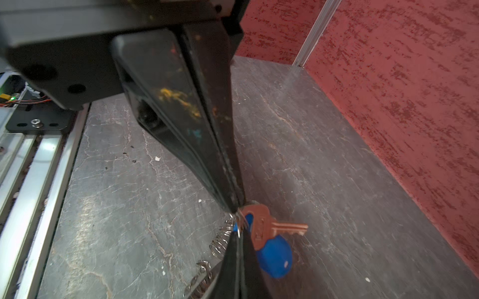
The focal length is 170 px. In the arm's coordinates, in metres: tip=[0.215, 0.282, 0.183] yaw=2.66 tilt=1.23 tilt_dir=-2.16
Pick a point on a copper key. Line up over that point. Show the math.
Copper key: at (267, 227)
Where the gripper would land: (197, 280)
Error right in the image ≈ 0.019 m
Error up in the image ≈ 0.009 m
Image right, in the arm's axes = (cos(yaw), sin(yaw)) = (cos(2.66), sin(2.66)) = (-0.886, 0.463)
Image up, in the arm's axes = (-sin(yaw), cos(yaw)) = (-0.463, -0.886)
Move = error right * image right + error up * image up = 0.019 * (-0.886, 0.463) + 0.009 * (-0.463, -0.886) = (-0.021, 0.001) m
New position = tip + move = (0.215, 0.282) + (-0.021, 0.001) = (0.194, 0.283) m
Distance to move = sqrt((-0.021)^2 + 0.001^2) = 0.021 m
Lined up to begin with (within 0.02 m)? 0.021 >= 0.02, so no
